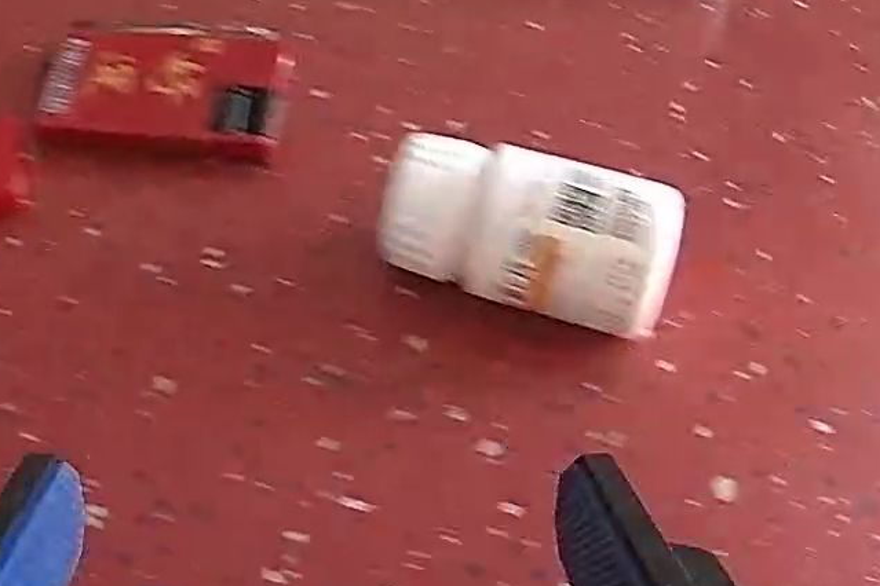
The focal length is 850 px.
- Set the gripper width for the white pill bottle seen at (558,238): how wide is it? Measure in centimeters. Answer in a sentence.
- From the image, the width of the white pill bottle seen at (558,238) is estimated at 3.1 cm.
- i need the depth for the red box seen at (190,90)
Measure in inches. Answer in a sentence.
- In camera coordinates, the red box seen at (190,90) has a depth of 8.6 in.
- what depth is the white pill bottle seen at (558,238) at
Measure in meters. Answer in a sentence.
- From where the picture was taken, the white pill bottle seen at (558,238) is about 0.157 m away.
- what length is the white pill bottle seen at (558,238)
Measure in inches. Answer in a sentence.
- The length of the white pill bottle seen at (558,238) is about 2.3 in.
